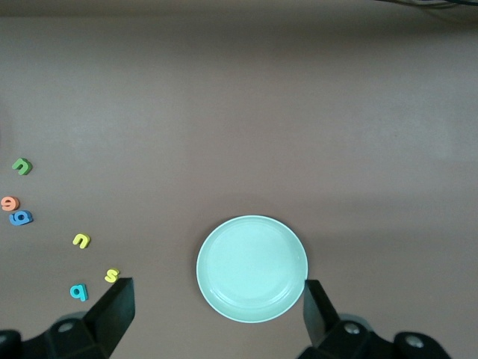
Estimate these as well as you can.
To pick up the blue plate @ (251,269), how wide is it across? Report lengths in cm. 19.8 centimeters
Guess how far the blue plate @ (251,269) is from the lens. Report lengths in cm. 53.5 centimeters
